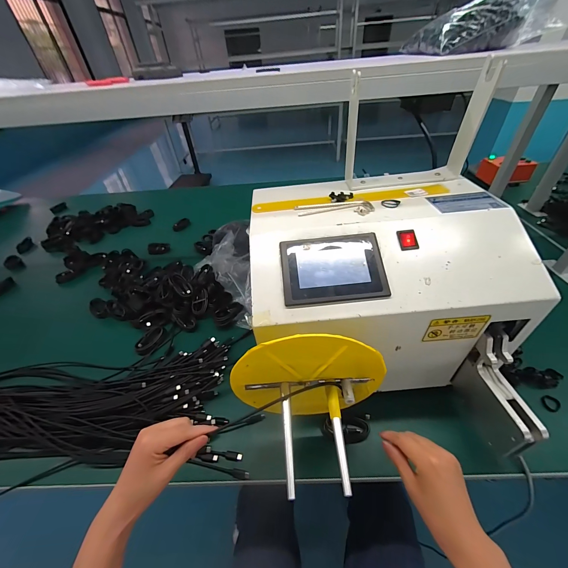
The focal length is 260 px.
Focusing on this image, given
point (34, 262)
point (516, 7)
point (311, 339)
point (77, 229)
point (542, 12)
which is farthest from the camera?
point (77, 229)

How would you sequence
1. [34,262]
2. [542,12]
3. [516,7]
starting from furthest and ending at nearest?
[34,262]
[542,12]
[516,7]

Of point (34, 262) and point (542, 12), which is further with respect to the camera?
point (34, 262)

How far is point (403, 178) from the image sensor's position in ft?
1.58

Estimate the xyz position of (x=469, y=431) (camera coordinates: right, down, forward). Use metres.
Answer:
(0.324, 0.258, 0.451)

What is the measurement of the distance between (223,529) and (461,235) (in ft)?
2.33

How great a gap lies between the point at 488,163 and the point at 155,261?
128.6 centimetres

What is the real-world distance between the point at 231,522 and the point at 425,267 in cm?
63.6

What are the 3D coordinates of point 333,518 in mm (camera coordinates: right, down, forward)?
(120, 569, 627)

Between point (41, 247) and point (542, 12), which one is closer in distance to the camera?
point (542, 12)

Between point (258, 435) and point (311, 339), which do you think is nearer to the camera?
point (311, 339)

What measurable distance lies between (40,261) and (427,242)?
1128 millimetres

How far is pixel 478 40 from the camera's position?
46.7cm

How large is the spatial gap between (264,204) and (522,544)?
1735 millimetres

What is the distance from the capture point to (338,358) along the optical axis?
12.29 inches

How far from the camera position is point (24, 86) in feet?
1.97

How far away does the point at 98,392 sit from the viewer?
0.48m

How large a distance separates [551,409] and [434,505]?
0.34 meters

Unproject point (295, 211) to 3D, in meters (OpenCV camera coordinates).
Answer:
(0.019, -0.118, 0.423)

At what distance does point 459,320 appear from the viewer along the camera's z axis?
34.5 centimetres

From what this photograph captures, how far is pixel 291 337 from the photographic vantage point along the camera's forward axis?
0.28 meters

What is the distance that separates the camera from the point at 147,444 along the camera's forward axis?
0.965 ft

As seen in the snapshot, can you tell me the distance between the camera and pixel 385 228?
378 millimetres
